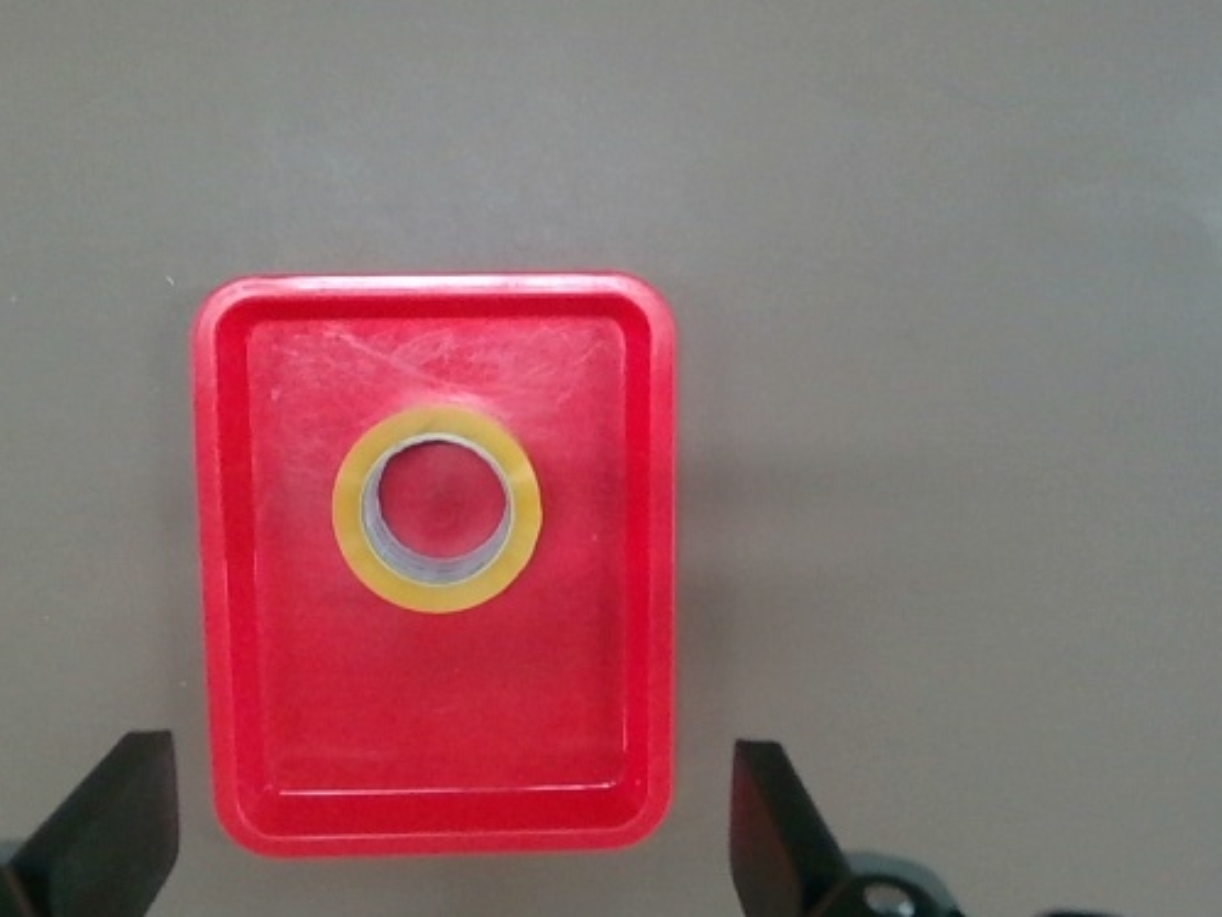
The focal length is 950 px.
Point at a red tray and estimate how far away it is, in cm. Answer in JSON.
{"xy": [262, 634], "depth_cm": 56.1}
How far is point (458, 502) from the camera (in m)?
0.558
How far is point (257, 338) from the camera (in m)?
0.544
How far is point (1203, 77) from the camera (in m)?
0.544
